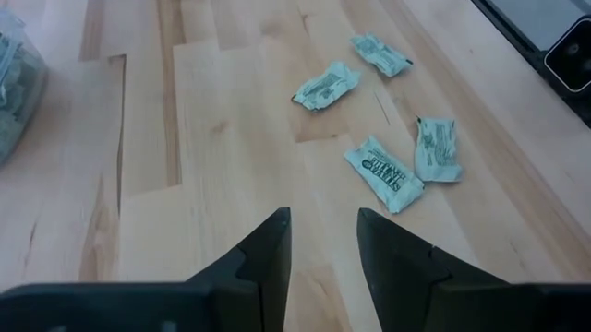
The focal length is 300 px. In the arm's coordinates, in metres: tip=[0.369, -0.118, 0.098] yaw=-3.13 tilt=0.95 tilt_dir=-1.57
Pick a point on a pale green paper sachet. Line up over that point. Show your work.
Pale green paper sachet: at (394, 183)
Going straight down, the gripper lands at: (313, 281)
Error right in the picture ≈ 0.058 m
Error up in the picture ≈ 0.062 m
Picture right, in the arm's axes = (cos(yaw), sin(yaw)) = (cos(-3.13), sin(-3.13)) = (-1.000, -0.012)
Picture up, in the arm's axes = (-sin(yaw), cos(yaw)) = (0.012, -1.000)
Move = error right * picture right + error up * picture up = 0.058 * (-1.000, -0.012) + 0.062 * (0.012, -1.000) = (-0.057, -0.063) m
Goal = tip + move = (0.369, -0.118) + (-0.057, -0.063) = (0.312, -0.181) m
Distance to move = sqrt((-0.057)^2 + (-0.063)^2) = 0.085 m
Lined up before moving (within 0.02 m)? 0.085 >= 0.02, so no
